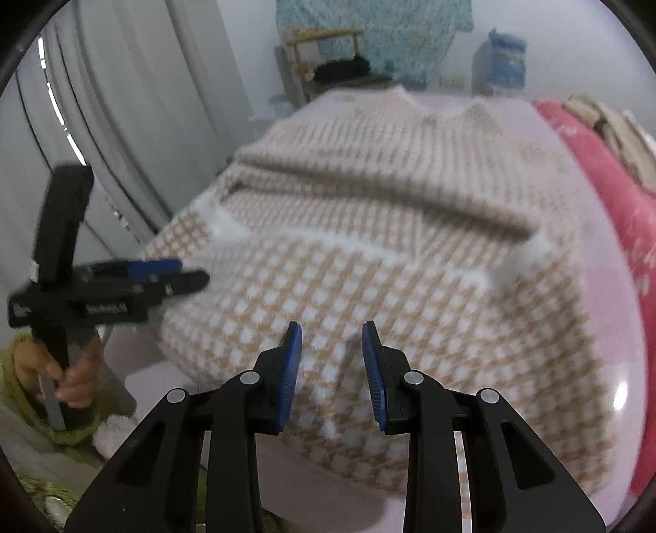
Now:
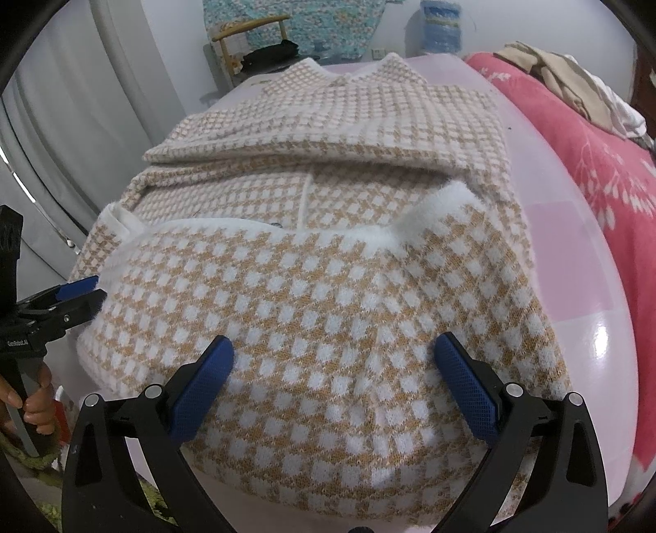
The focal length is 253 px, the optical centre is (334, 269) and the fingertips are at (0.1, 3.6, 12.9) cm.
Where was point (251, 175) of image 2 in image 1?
[363, 201]
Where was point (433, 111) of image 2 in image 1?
[520, 169]
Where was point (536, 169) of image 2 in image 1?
[595, 234]
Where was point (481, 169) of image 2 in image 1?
[558, 233]
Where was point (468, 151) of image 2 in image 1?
[549, 215]
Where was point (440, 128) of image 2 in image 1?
[526, 188]
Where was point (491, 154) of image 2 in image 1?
[565, 220]
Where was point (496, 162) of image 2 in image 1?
[568, 229]
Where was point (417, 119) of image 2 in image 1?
[509, 177]
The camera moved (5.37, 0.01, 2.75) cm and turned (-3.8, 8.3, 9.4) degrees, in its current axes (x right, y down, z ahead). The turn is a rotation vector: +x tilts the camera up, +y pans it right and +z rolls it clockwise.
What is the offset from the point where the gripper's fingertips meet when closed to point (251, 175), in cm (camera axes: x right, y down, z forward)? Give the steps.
Same point in image 1: (363, 201)
Lens distortion: too large to triangulate
Depth by eye ≈ 19.8 cm
Right of the camera ≈ -7.1 cm
Down from the camera ≈ -8.0 cm
From the fingertips = (right, down, depth) - fingertips = (-7.1, -8.0, 19.8) - (0.1, 3.6, 12.9) = (-7.2, -11.6, 6.9) cm
Would closing now pinch that exact spot? no
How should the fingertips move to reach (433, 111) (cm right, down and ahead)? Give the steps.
Same point in image 1: (520, 169)
Lens distortion: too large to triangulate
Depth by eye ≈ 19.3 cm
Right of the camera ≈ 9.4 cm
Down from the camera ≈ -15.0 cm
From the fingertips = (right, down, depth) - fingertips = (9.4, -15.0, 19.3) - (0.1, 3.6, 12.9) = (9.3, -18.6, 6.4) cm
Would closing now pinch that exact spot? no
